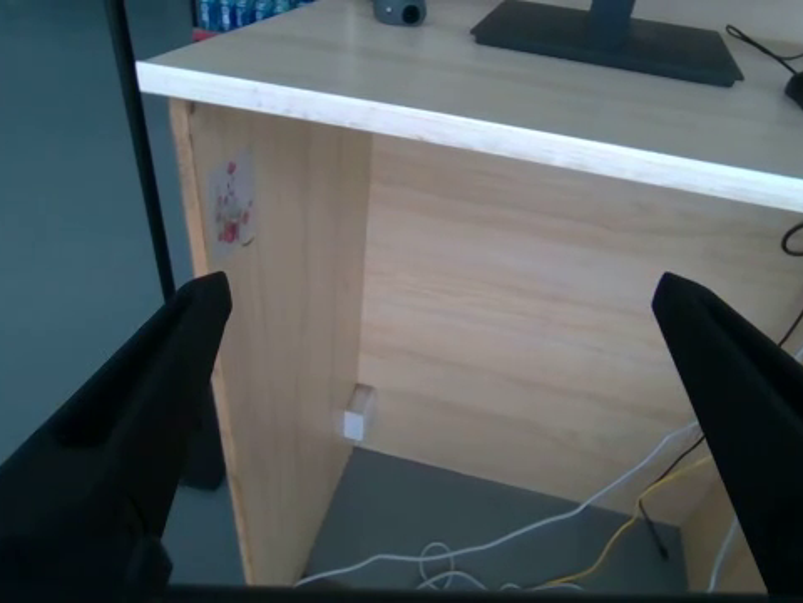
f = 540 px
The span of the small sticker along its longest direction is 0.084 meters.
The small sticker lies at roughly 0.470 meters from the camera.
